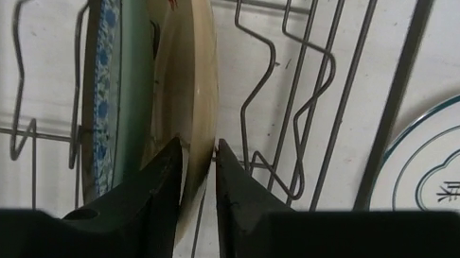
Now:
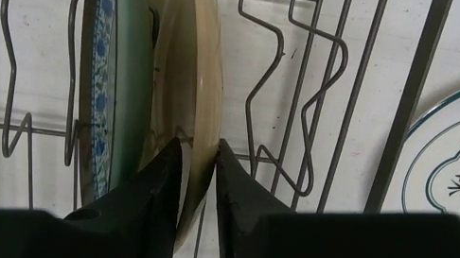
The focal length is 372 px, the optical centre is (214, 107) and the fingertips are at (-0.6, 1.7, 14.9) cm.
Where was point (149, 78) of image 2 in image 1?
[149, 87]
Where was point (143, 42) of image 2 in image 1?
[144, 52]
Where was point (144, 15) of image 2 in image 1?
[146, 27]
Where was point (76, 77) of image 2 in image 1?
[80, 84]
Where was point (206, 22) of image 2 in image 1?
[203, 34]
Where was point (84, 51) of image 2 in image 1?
[88, 60]
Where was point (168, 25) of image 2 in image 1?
[168, 39]
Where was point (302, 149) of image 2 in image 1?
[294, 156]
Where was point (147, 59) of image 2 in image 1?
[148, 68]
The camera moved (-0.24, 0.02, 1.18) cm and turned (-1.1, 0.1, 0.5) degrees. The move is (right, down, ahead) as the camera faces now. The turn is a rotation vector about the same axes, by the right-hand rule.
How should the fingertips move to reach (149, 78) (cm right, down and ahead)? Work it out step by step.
Match in image 1: (149, 87)
Lens distortion: small
Without the rotation = (149, 87) rotated by (1.1, -0.1, -0.5) degrees = (148, 80)
Shift in y = 80 - 78 = 2 px, too small to triangulate
Estimated depth: about 13.4 cm
Right of the camera = (x - centre x) * depth / focal length = (149 - 214) * 13.4 / 372 = -2.3 cm
Down from the camera = (y - centre y) * depth / focal length = (78 - 107) * 13.4 / 372 = -1.0 cm
From the fingertips = (right, down, depth) - fingertips = (-2.3, -1.0, 13.4) - (-0.6, 1.7, 14.9) = (-1.7, -2.7, -1.5) cm
Between the fingers? no
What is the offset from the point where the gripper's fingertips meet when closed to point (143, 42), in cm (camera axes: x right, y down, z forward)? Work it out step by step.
Match in image 1: (144, 52)
Lens distortion: small
Without the rotation = (144, 52) rotated by (1.1, -0.1, -0.5) degrees = (143, 45)
Shift in y = 45 - 42 = 3 px, too small to triangulate
Estimated depth: about 13.2 cm
Right of the camera = (x - centre x) * depth / focal length = (143 - 214) * 13.2 / 372 = -2.5 cm
Down from the camera = (y - centre y) * depth / focal length = (42 - 107) * 13.2 / 372 = -2.3 cm
From the fingertips = (right, down, depth) - fingertips = (-2.5, -2.3, 13.2) - (-0.6, 1.7, 14.9) = (-1.9, -4.0, -1.7) cm
Between the fingers? no
